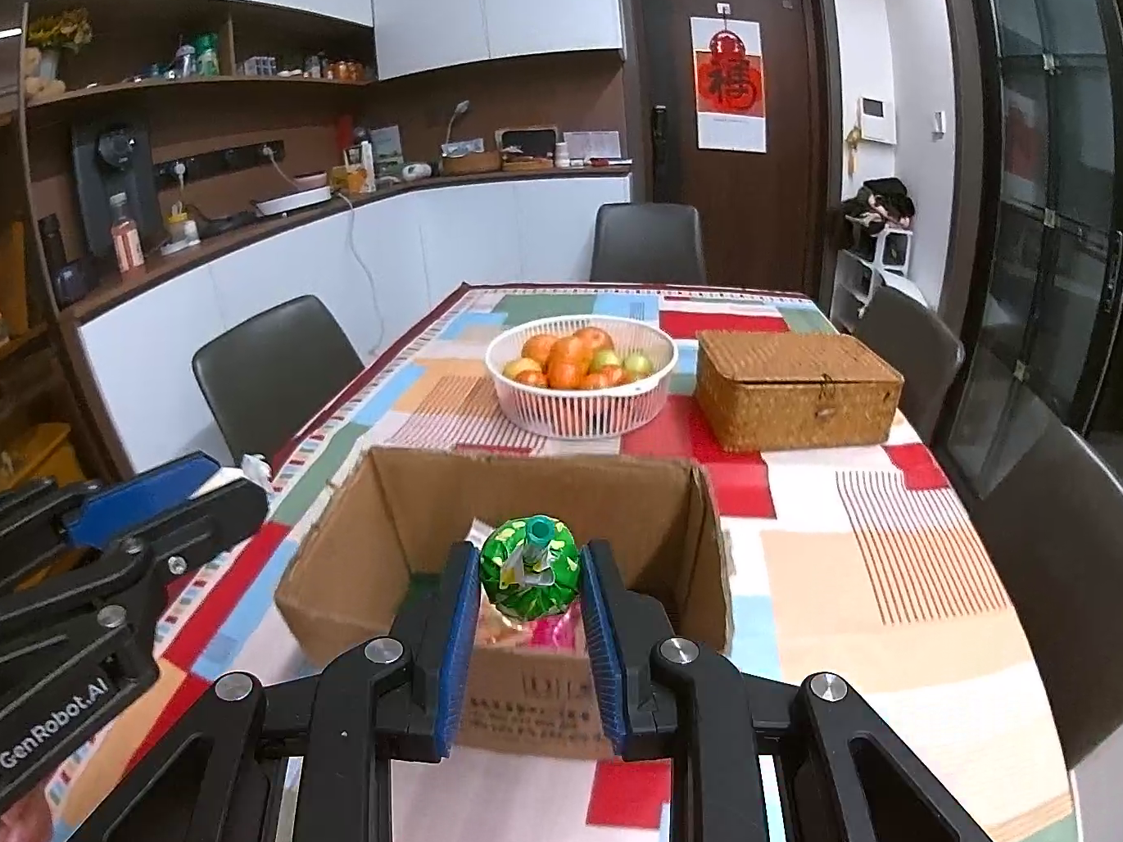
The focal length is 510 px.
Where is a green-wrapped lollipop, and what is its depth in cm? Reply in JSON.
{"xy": [528, 559], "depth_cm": 10.9}
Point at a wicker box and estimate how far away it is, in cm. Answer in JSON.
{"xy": [769, 392], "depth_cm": 52.4}
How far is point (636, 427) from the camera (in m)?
0.626
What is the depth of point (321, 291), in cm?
144.1
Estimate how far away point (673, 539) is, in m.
0.343
